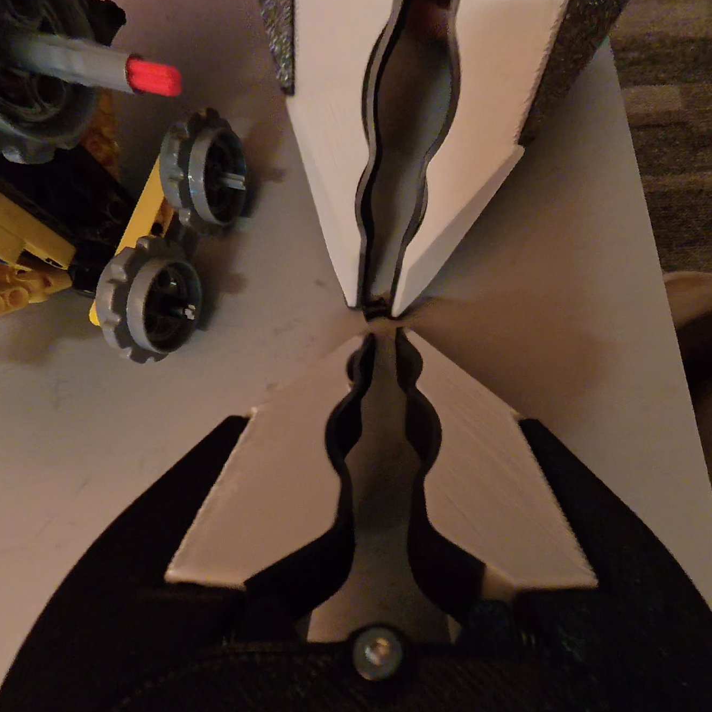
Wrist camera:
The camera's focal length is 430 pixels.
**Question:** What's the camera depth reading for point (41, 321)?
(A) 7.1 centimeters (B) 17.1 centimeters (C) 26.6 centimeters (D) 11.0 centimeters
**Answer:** (B) 17.1 centimeters

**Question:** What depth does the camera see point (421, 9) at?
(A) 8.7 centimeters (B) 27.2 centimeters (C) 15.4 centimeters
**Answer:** (C) 15.4 centimeters

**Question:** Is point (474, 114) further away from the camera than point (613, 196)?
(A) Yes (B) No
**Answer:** (B) No

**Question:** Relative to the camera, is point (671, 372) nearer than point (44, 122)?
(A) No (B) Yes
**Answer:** (A) No

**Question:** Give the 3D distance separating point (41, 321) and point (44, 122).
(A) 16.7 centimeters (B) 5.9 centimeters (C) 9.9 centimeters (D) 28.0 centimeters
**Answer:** (C) 9.9 centimeters

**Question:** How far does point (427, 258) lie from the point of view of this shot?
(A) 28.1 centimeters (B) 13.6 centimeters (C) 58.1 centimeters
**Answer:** (B) 13.6 centimeters

